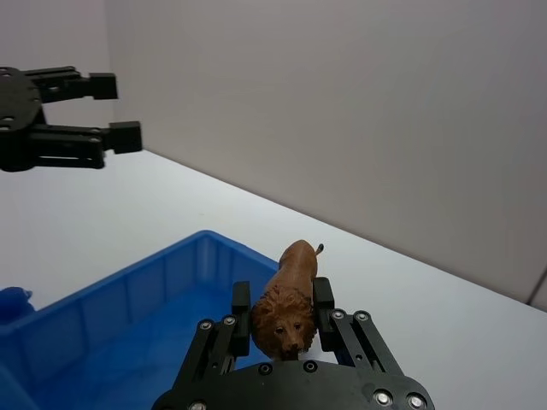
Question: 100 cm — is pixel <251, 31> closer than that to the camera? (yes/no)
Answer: yes

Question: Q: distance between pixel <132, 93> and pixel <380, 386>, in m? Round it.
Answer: approx. 0.90 m

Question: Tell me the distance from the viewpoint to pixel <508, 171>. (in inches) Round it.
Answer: approx. 18 in

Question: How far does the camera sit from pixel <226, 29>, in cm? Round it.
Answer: approx. 62 cm

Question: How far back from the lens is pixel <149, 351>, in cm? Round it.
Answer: approx. 34 cm

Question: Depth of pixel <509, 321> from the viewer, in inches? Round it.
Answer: approx. 17 in

